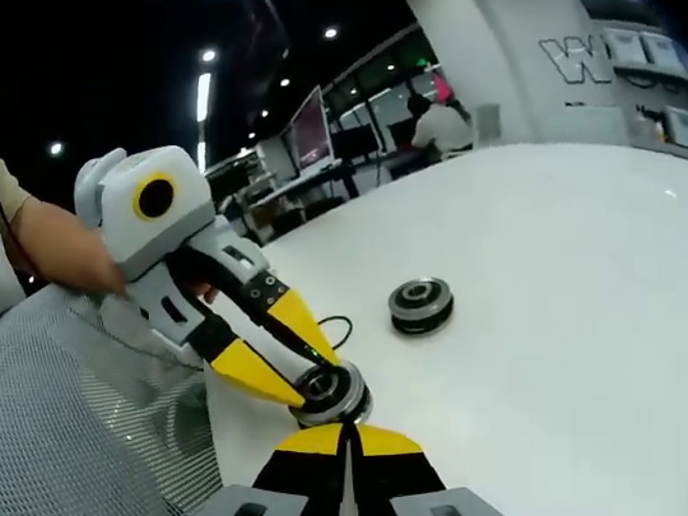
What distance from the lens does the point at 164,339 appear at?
0.12 meters

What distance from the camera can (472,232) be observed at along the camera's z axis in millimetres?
267

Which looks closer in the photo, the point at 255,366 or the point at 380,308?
the point at 255,366

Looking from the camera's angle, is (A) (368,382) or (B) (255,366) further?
(A) (368,382)

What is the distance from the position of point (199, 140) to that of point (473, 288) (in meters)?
4.75

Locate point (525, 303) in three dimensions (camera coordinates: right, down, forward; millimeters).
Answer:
(116, 26, 142)

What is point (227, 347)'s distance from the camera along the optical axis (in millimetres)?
119

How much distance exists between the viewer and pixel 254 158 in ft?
15.34

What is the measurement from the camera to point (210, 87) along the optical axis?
2.41 metres

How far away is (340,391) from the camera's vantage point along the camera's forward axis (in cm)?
11.6

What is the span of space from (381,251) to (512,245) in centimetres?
14.7

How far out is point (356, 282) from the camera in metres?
0.26

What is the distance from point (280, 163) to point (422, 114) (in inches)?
139.69

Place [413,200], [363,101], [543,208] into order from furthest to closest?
1. [363,101]
2. [413,200]
3. [543,208]

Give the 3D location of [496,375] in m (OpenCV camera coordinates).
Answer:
(0.076, 0.056, 0.108)

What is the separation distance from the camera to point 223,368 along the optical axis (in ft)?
0.37

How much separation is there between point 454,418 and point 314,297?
0.623 feet
